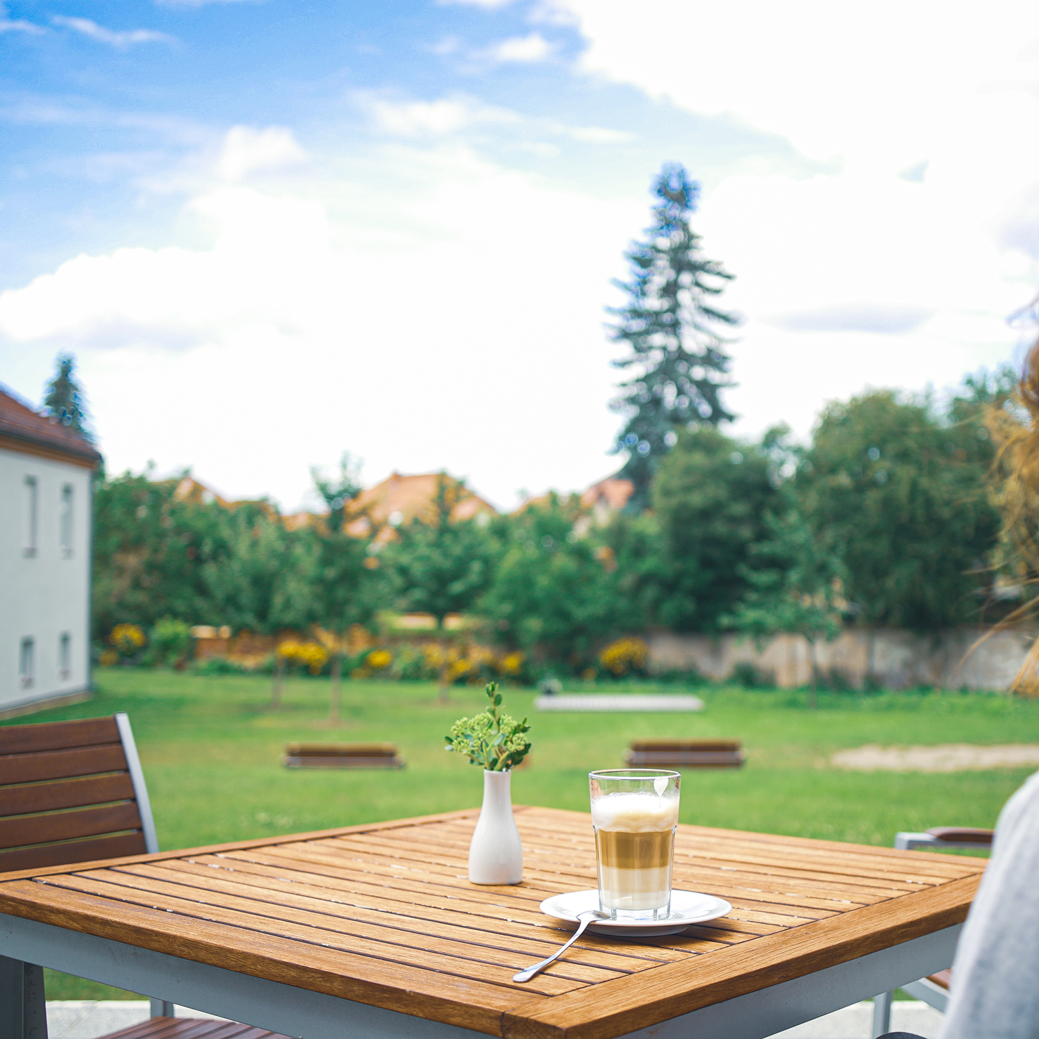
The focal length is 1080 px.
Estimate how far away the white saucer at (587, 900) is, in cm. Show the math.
Opposite edges: (539, 907), (732, 907)
True size parallel to the image plane: about 31.6 cm
Apparent size = 732 - 539 = 193 px
Depth = focal length * true size / apparent size = 1080 * 31.6 / 193 = 176.8 cm
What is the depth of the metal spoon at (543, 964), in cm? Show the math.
Opposite edges: (516, 982), (599, 910)
True size parallel to the image plane: about 15.6 cm
Apparent size = sqrt((599 - 516)^2 + (982 - 910)^2) = 110 px
Depth = focal length * true size / apparent size = 1080 * 15.6 / 110 = 153.2 cm
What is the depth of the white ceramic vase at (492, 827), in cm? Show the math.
Opposite edges: (495, 770), (495, 884)
True size parallel to the image plane: about 22.4 cm
Apparent size = 884 - 770 = 114 px
Depth = focal length * true size / apparent size = 1080 * 22.4 / 114 = 212.2 cm
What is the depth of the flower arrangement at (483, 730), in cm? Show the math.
Opposite edges: (497, 686), (446, 748)
True size parallel to the image plane: about 16.5 cm
Apparent size = sqrt((497 - 446)^2 + (748 - 686)^2) = 80 px
Depth = focal length * true size / apparent size = 1080 * 16.5 / 80 = 222.8 cm
